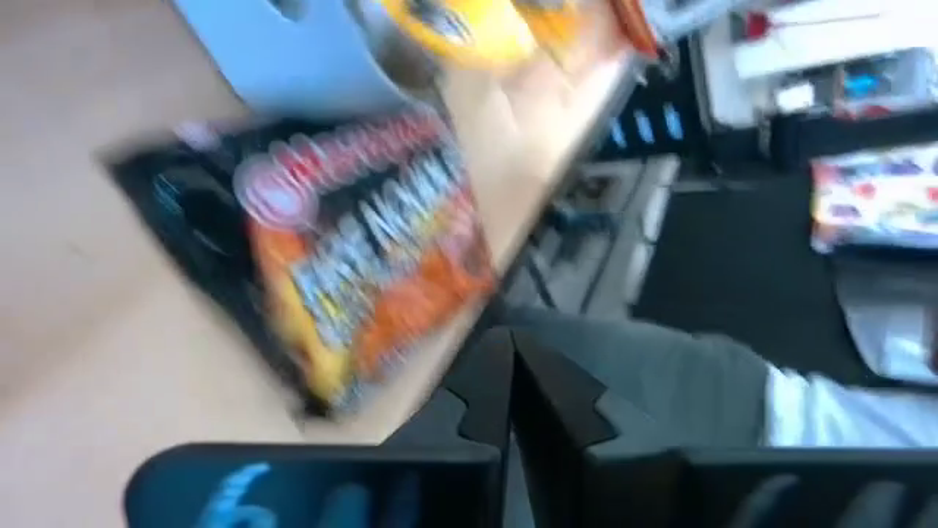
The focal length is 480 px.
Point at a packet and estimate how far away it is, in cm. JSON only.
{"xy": [311, 217], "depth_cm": 17.0}
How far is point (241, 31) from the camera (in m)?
0.17
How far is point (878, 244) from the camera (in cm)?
233.4
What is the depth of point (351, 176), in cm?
18.1
